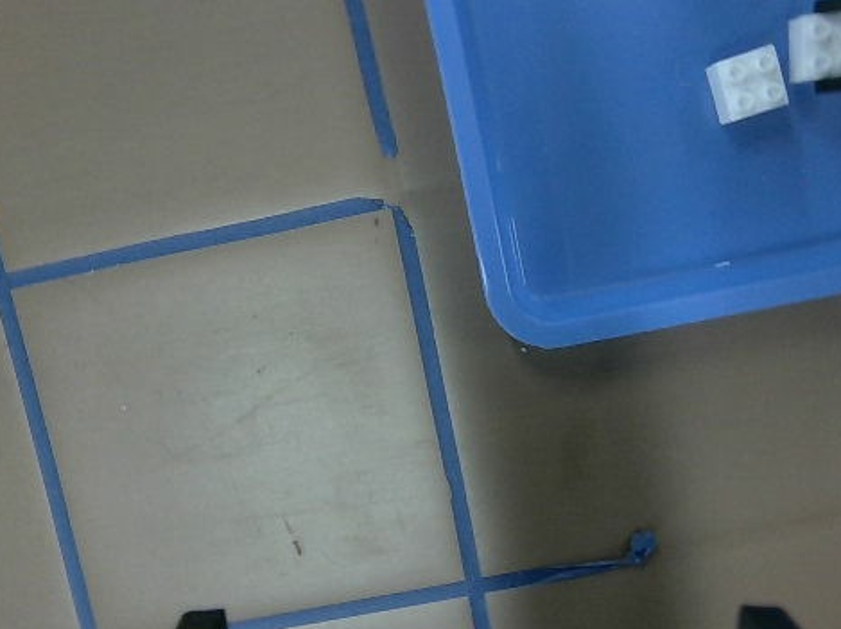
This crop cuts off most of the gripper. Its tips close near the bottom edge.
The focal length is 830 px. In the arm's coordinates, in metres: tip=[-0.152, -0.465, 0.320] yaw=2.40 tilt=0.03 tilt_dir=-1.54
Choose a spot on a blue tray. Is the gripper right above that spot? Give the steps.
Blue tray: pixel (583, 2)
Going straight down, the gripper lands at: (459, 363)
Gap right in the picture ≈ 0.072 m
Gap up in the picture ≈ 0.203 m
Picture right, in the arm's axes = (cos(yaw), sin(yaw)) = (cos(2.40), sin(2.40)) = (-0.737, 0.675)
Picture up, in the arm's axes = (-sin(yaw), cos(yaw)) = (-0.675, -0.737)
Move = gap right × picture right + gap up × picture up = 0.072 × (-0.737, 0.675) + 0.203 × (-0.675, -0.737) = (-0.190, -0.101) m
Target = tip + move = (-0.152, -0.465) + (-0.190, -0.101) = (-0.342, -0.566) m
Distance to move = √((-0.190)² + (-0.101)²) = 0.215 m
Lined up (within 0.02 m)? 0.215 ≥ 0.02, so no
